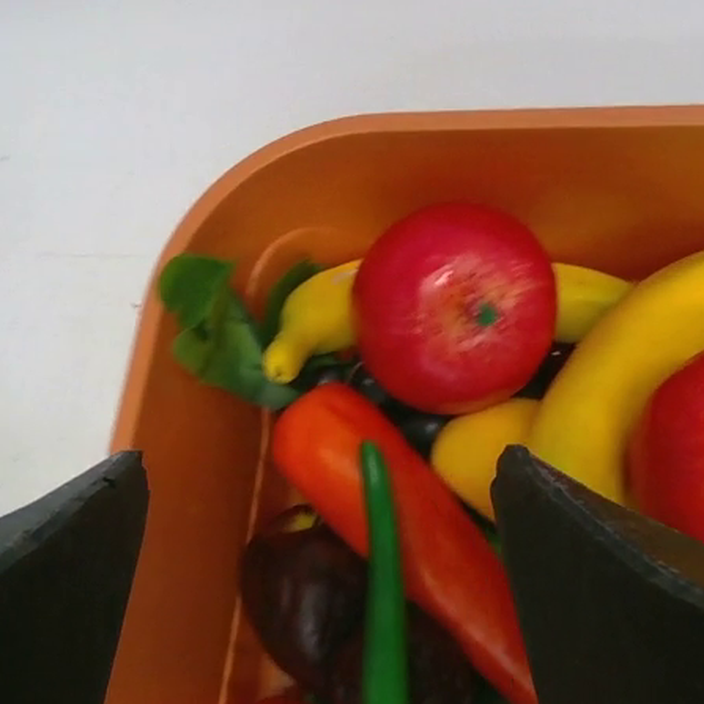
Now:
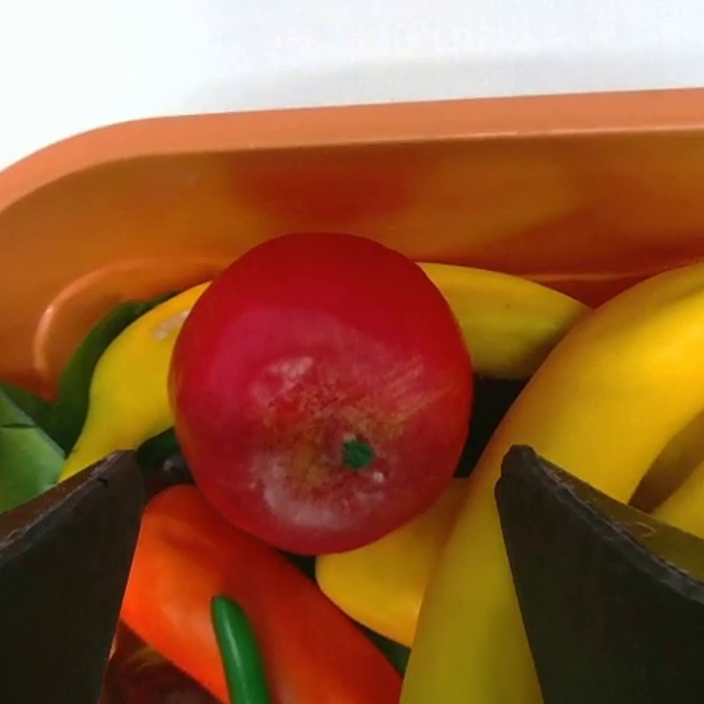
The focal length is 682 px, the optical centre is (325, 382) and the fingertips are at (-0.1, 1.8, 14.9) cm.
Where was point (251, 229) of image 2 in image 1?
[407, 208]
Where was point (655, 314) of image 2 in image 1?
[685, 273]
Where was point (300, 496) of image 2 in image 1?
[441, 347]
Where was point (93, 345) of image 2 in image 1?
[286, 287]
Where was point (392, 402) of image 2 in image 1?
[509, 286]
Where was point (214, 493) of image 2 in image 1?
[380, 353]
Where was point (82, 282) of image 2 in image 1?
[290, 236]
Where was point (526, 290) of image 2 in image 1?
[592, 273]
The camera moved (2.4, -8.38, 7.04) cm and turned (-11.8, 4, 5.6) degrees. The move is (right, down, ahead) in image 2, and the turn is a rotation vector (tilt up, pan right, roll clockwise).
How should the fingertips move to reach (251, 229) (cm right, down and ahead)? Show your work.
In image 1: (407, 208)
Lens distortion: small
Corrected for the turn = (407, 208) rotated by (11.8, -4, -5.6) degrees = (338, 44)
Parallax in y = 44 - 229 = -185 px
Pixels from centre = 44 - 382 = -338 px
Depth = (focal length * move down - pixels from centre * move ahead) / parallax = (682 * (-8.38) - (-338) * 7.04) / (-185) = (-5715.16 - (-2379.52)) / (-185) = -3335.64 / (-185) = 18.0 cm
Right of the camera = (x - centre x) * depth / focal length = (251 - 325) * 18.0 / 682 = -2.0 cm
Down from the camera = (y - centre y) * depth / focal length = (229 - 382) * 18.0 / 682 = -4.0 cm
From the fingertips = (right, down, depth) - fingertips = (-2.0, -4.0, 18.0) - (-0.1, 1.8, 14.9) = (-1.9, -5.8, 3.1) cm
Is that point where the fingertips would close? no
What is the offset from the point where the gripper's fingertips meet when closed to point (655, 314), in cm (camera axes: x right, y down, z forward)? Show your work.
In image 1: (685, 273)
Lens distortion: small
Corrected for the turn = (685, 273) rotated by (11.8, -4, -5.6) degrees = (626, 94)
Parallax in y = 94 - 314 = -220 px
Pixels from centre = 94 - 382 = -288 px
Depth = (focal length * move down - pixels from centre * move ahead) / parallax = (682 * (-8.38) - (-288) * 7.04) / (-220) = (-5715.16 - (-2027.52)) / (-220) = -3687.64 / (-220) = 16.8 cm
Right of the camera = (x - centre x) * depth / focal length = (655 - 325) * 16.8 / 682 = 8.1 cm
Down from the camera = (y - centre y) * depth / focal length = (314 - 382) * 16.8 / 682 = -1.7 cm
From the fingertips = (right, down, depth) - fingertips = (8.1, -1.7, 16.8) - (-0.1, 1.8, 14.9) = (8.2, -3.5, 1.9) cm
Is that point where the fingertips would close? no
